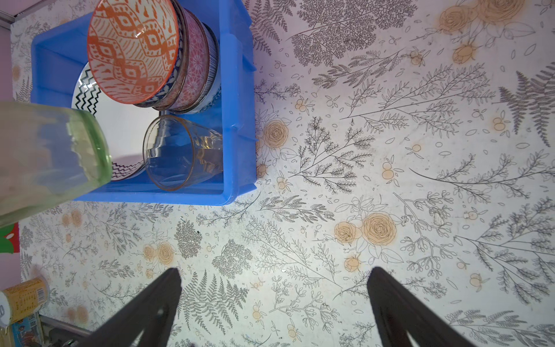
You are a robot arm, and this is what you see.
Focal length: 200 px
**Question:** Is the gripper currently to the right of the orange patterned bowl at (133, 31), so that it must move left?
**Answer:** yes

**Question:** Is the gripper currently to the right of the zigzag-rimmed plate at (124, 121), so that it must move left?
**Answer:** yes

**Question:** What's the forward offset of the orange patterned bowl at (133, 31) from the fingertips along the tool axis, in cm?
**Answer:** 22.4 centimeters

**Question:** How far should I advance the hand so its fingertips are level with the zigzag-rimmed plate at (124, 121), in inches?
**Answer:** 11.7 inches

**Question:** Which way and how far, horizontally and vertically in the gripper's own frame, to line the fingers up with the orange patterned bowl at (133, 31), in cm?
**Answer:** 16.9 centimeters to the left, 12.1 centimeters up

